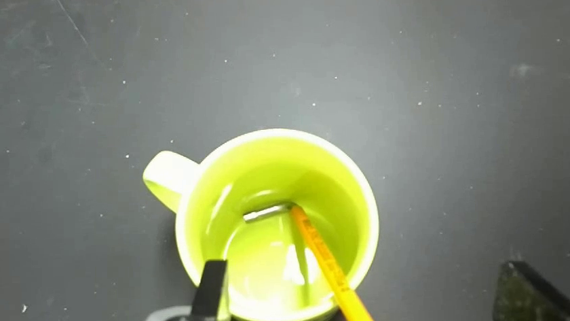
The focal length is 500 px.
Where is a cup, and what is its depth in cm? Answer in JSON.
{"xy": [277, 165], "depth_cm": 24.8}
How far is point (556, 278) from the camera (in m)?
0.293
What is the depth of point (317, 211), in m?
0.291
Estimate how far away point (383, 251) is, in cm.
30.3
